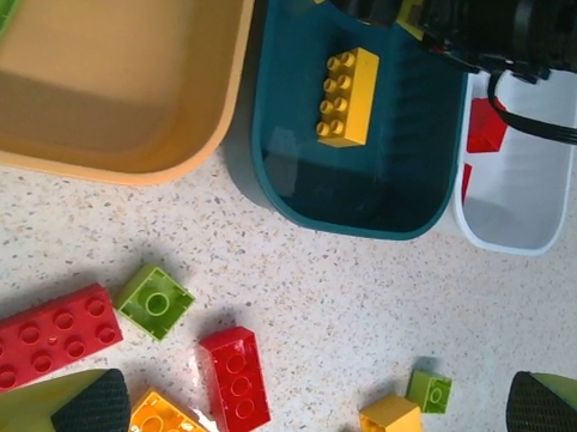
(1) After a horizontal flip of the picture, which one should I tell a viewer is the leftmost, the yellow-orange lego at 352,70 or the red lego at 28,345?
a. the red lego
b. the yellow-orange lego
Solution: b
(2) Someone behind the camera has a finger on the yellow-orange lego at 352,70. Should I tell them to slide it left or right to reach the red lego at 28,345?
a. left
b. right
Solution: a
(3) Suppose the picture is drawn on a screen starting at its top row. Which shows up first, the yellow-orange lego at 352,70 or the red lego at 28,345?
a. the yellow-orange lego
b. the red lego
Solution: a
